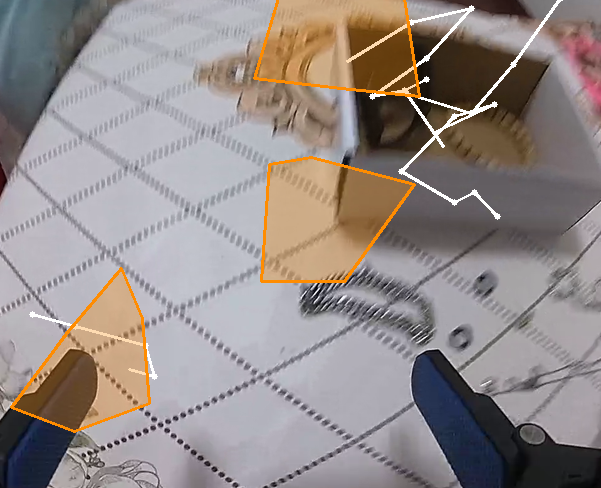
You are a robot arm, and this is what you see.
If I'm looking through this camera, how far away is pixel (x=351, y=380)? 0.203 m
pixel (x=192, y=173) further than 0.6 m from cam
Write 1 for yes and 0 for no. 0
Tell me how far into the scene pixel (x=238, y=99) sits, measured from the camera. 0.289 m
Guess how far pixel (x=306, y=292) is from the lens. 0.223 m
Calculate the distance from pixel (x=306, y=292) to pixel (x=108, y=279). 0.126 m
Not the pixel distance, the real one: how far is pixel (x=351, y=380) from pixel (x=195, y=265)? 0.114 m
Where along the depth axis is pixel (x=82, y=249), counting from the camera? 0.229 m
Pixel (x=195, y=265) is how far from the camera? 0.228 m
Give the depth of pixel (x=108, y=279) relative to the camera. 0.221 m
